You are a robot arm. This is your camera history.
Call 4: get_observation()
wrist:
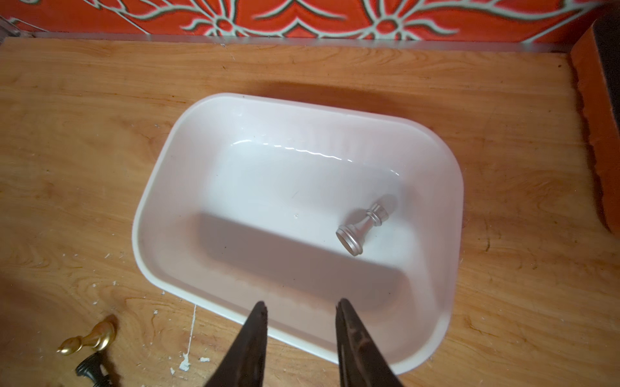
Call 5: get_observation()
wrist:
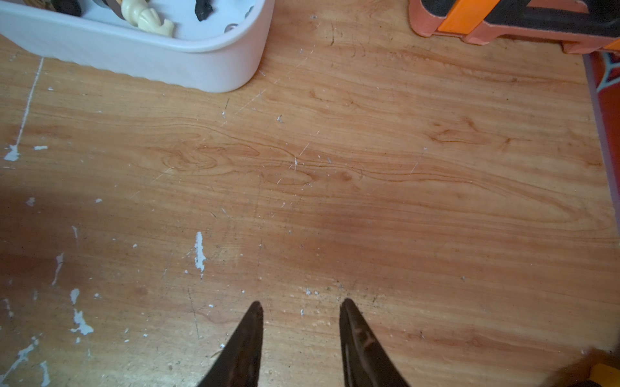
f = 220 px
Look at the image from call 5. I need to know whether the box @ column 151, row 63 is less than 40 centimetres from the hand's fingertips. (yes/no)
yes

